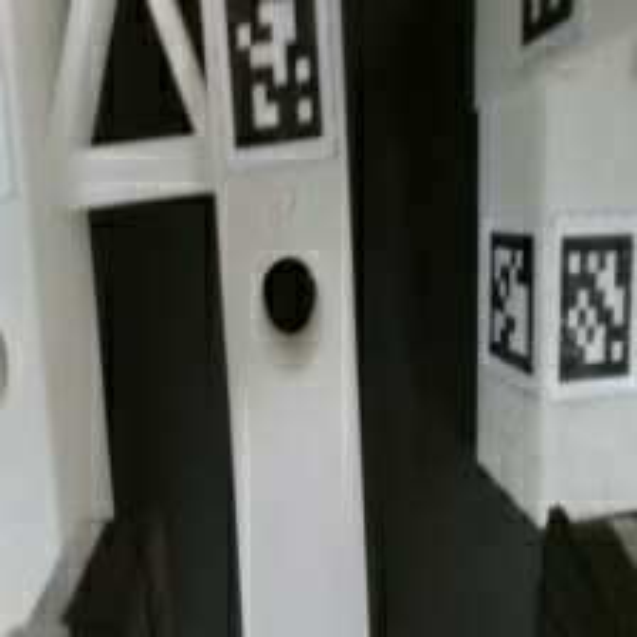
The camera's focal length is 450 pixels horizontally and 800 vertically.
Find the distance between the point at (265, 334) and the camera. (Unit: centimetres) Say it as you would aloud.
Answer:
Eleven centimetres
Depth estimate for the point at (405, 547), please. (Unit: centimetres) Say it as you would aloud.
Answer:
Fourteen centimetres
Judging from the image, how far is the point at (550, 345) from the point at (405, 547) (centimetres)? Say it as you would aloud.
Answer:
Six centimetres
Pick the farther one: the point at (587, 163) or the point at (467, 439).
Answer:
The point at (467, 439)
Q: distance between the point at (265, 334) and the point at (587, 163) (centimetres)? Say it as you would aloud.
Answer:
Eight centimetres
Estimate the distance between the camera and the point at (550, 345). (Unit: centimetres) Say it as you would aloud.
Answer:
Eleven centimetres
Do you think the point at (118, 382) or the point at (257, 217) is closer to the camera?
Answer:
The point at (257, 217)
